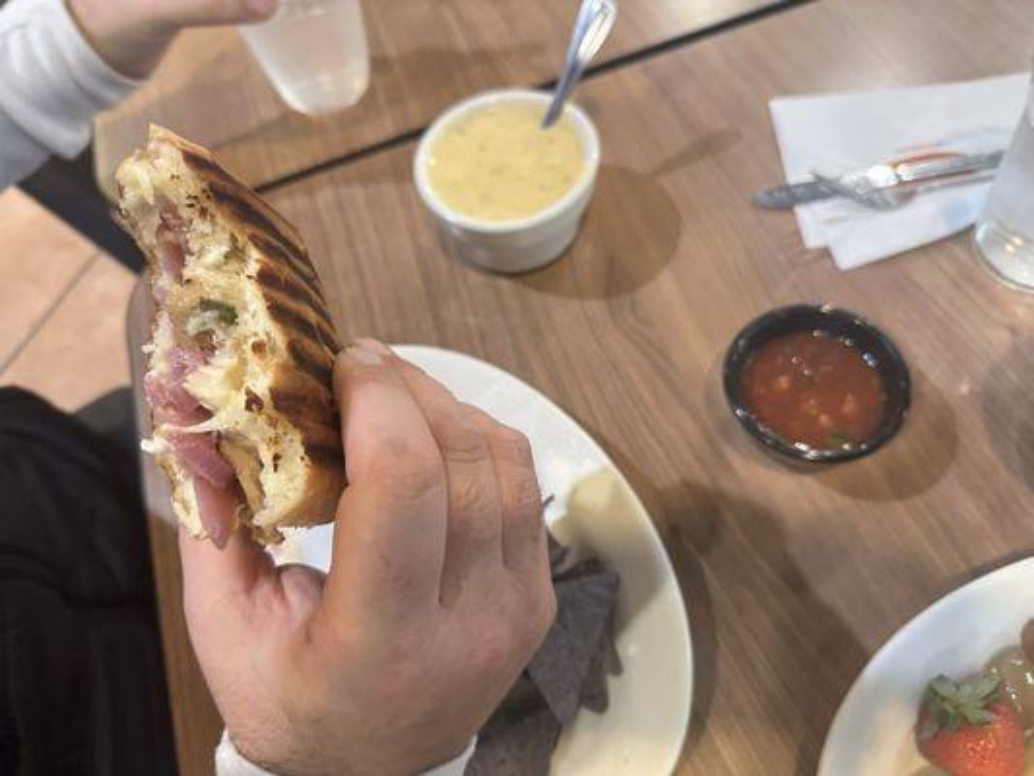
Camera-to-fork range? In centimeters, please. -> Along the camera's viewing axis, the fork is 75.2cm out.
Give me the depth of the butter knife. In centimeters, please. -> The distance between the camera and the butter knife comes out to 75.1cm.
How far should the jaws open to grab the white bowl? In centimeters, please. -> The white bowl has a width of 10.2cm.
